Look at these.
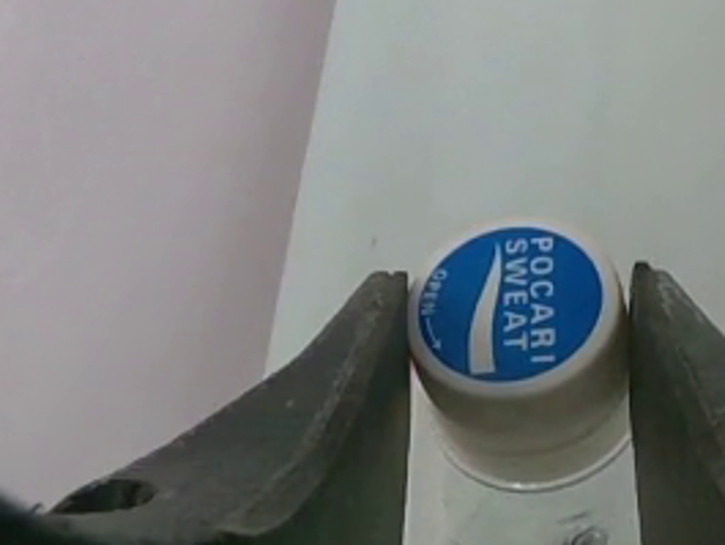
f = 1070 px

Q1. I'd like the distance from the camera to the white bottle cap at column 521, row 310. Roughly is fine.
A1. 13 centimeters

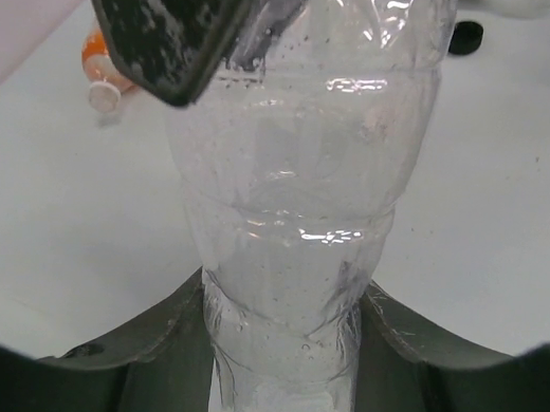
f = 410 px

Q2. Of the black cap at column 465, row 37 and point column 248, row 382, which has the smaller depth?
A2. point column 248, row 382

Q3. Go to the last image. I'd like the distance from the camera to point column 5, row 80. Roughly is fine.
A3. 58 centimeters

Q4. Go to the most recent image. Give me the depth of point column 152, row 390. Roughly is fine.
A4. 7 centimeters

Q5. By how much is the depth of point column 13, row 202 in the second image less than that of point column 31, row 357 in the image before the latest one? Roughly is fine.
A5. 27 centimeters

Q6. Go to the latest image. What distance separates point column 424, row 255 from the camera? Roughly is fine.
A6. 27 centimeters

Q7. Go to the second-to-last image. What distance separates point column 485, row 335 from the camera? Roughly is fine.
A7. 13 centimeters

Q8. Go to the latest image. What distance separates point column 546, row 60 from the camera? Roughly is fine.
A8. 32 centimeters

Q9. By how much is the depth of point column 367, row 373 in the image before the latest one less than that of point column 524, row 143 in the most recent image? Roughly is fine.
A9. 18 centimeters

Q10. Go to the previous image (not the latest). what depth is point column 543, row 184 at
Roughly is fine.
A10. 53 centimeters

